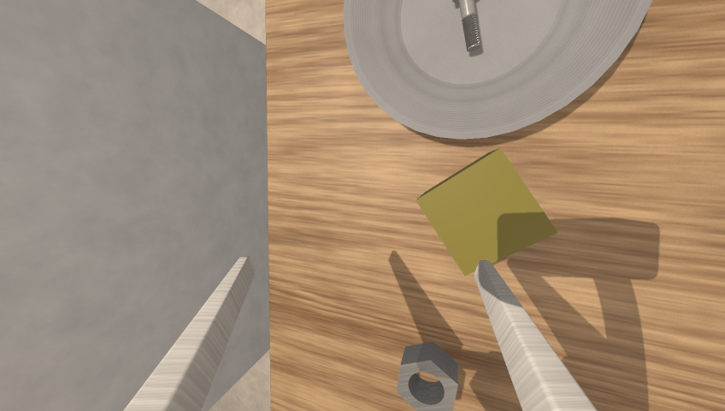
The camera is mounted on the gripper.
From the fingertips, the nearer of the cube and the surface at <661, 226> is the cube.
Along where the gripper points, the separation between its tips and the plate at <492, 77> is 10.8 cm.
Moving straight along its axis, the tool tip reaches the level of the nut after 1.0 cm.
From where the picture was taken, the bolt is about 14.8 cm away.
